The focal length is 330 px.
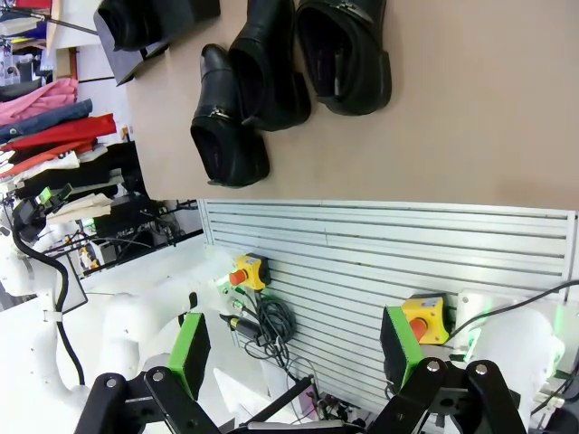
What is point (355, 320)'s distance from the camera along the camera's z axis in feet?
2.37

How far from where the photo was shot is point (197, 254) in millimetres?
1190

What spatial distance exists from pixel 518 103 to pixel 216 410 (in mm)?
1399

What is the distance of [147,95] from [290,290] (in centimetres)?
66.3

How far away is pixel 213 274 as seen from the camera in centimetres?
92.6

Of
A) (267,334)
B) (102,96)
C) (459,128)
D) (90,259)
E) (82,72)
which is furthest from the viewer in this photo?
(82,72)

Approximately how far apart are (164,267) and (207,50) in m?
0.84

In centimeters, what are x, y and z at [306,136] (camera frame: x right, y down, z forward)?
(2.6, -13.3, 48.4)

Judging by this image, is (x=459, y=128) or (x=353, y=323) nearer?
(x=459, y=128)

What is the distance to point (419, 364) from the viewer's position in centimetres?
9.5

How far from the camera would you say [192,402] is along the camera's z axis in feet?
0.27

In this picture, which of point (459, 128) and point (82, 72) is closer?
point (459, 128)

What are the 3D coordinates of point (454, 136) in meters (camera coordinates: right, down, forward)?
(0.188, -0.099, 0.333)

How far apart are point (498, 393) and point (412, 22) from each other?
15.03 inches

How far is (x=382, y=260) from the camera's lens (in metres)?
0.62

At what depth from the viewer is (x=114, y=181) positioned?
1817mm

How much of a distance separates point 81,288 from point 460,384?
1172 mm

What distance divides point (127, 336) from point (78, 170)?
4.509 ft

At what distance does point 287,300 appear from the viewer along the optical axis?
2.885 ft

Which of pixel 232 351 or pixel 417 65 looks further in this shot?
pixel 232 351

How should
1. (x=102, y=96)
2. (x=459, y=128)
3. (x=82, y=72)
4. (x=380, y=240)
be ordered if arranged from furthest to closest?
(x=82, y=72) > (x=102, y=96) > (x=380, y=240) > (x=459, y=128)

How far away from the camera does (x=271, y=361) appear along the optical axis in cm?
100.3

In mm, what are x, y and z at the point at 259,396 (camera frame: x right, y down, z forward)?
(-91, 527, 913)
